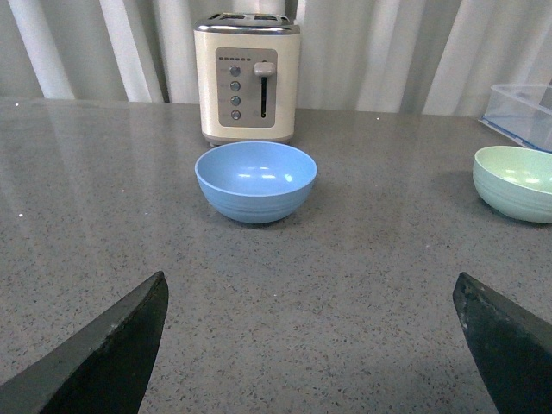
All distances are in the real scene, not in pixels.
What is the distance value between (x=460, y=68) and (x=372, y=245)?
0.59m

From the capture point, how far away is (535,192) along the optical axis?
1.230 ft

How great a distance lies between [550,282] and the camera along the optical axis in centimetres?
33.0

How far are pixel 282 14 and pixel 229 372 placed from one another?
2.185 feet

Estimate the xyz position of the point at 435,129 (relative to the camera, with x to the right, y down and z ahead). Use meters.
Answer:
(0.330, -0.170, 0.709)

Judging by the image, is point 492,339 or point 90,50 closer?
point 492,339

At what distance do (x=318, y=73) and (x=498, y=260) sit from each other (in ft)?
1.73

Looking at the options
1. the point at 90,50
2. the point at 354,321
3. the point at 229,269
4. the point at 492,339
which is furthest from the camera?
the point at 90,50

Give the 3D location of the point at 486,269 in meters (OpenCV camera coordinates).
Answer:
(0.210, 0.058, 0.341)

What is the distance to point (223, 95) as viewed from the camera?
502mm

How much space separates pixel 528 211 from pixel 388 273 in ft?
0.67

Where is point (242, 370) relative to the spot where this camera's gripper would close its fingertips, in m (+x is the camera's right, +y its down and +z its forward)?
(-0.032, 0.089, 0.137)

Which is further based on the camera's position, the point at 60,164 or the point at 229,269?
the point at 60,164

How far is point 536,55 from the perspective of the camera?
28.77 inches

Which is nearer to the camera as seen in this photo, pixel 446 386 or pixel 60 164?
pixel 446 386

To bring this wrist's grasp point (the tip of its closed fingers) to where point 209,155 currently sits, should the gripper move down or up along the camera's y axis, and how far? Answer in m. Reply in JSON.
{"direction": "up", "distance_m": 0.089}

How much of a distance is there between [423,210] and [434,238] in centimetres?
5.8

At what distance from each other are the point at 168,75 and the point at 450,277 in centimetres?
67.7

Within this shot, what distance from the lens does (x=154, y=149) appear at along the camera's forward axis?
1.809 feet

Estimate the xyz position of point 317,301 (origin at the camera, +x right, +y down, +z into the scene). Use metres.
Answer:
(0.036, 0.077, 0.296)

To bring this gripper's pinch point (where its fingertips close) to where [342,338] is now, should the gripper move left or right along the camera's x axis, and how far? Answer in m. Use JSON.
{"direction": "right", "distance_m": 0.043}

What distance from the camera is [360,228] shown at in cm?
38.9

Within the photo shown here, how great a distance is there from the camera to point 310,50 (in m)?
0.70

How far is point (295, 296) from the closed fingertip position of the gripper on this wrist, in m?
0.20

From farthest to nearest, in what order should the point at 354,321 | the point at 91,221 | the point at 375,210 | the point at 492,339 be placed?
the point at 375,210 > the point at 91,221 > the point at 354,321 > the point at 492,339

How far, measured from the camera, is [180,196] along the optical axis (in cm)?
43.2

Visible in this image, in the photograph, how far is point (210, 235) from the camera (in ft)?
1.21
